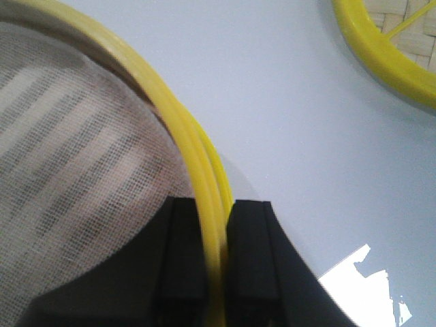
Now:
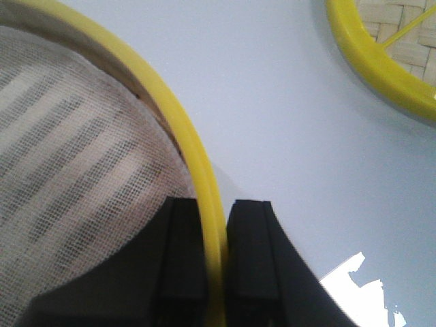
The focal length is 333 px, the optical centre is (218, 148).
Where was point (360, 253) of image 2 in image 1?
[365, 245]
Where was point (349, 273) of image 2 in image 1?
[355, 264]
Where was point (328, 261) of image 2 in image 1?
[334, 251]
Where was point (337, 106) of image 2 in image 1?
[342, 97]
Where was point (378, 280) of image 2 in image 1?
[383, 270]
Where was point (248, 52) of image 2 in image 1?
[252, 43]
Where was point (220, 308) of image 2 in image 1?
on the gripper
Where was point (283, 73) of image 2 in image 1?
[288, 64]
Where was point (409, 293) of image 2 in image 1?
[415, 283]
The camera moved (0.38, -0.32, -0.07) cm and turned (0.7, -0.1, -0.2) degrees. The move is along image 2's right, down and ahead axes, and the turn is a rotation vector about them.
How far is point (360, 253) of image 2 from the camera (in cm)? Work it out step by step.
Same point in image 1: (365, 245)
Lens distortion: small
With the camera's turn undone = (365, 245) rotated by (-0.7, 0.1, 0.2) degrees = (366, 250)
Shift in x = 366 - 360 = 6 px, too small to triangulate
Depth: about 22.6 cm
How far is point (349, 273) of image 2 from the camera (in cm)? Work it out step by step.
Same point in image 1: (355, 264)
Lens distortion: small
With the camera's turn undone = (355, 264) rotated by (-0.7, 0.1, 0.2) degrees = (356, 269)
Shift in x = 356 - 349 = 7 px, too small to triangulate
Depth: about 22.2 cm
